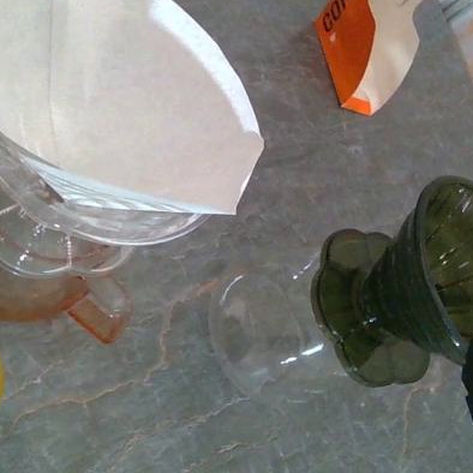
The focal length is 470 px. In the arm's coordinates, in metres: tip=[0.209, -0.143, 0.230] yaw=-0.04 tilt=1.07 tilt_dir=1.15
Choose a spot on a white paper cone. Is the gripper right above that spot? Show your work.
White paper cone: pixel (105, 95)
Where the gripper would land: (8, 411)
Error right in the image ≈ -0.021 m, ignoring height (the point only appears right of the landing spot because of the viewpoint)
Error up in the image ≈ 0.090 m
Image right, in the arm's axes = (cos(yaw), sin(yaw)) = (cos(-0.04), sin(-0.04)) = (0.999, -0.040)
Image up, in the arm's axes = (-sin(yaw), cos(yaw)) = (0.040, 0.999)
Move = error right × image right + error up × image up = -0.021 × (0.999, -0.040) + 0.090 × (0.040, 0.999) = (-0.017, 0.091) m
Goal = tip + move = (0.209, -0.143) + (-0.017, 0.091) = (0.192, -0.052) m
Length of the move = √((-0.017)² + 0.091²) = 0.093 m
Lined up (within 0.02 m)? 0.093 ≥ 0.02, so no
